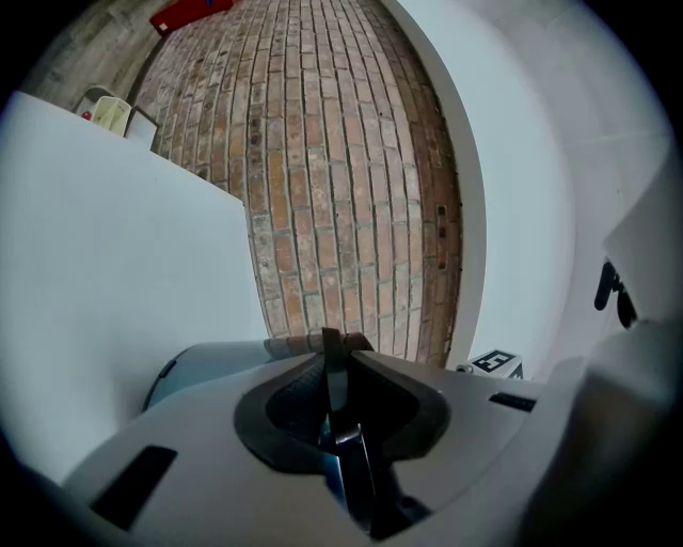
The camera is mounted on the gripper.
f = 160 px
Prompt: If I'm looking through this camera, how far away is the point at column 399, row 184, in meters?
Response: About 0.446m

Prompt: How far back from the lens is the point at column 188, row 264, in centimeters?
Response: About 18.6cm

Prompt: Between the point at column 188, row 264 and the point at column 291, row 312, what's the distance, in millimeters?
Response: About 319mm

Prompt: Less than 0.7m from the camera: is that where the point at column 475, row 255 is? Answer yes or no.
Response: Yes

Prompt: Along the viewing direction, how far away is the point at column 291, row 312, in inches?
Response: About 18.3in

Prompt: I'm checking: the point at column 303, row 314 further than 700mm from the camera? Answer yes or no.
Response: No

